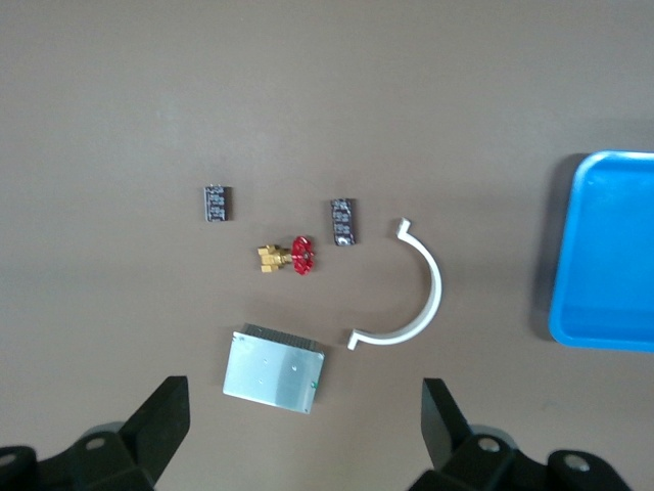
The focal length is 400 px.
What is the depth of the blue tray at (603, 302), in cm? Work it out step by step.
Real size ≈ 26.2 cm
Opposite edges: (601, 151), (601, 347)
Apparent size = 347 − 151 = 196 px
Distance = focal length × real size ÷ apparent size = 400 × 26.2 ÷ 196 = 53.5 cm
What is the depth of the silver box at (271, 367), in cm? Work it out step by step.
Real size ≈ 12.9 cm
Opposite edges: (229, 357), (318, 379)
Apparent size = √((318 − 229)² + (379 − 357)²) = 92 px
Distance = focal length × real size ÷ apparent size = 400 × 12.9 ÷ 92 = 56.1 cm
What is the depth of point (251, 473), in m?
0.630
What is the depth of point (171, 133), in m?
0.532
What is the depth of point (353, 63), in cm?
50.7
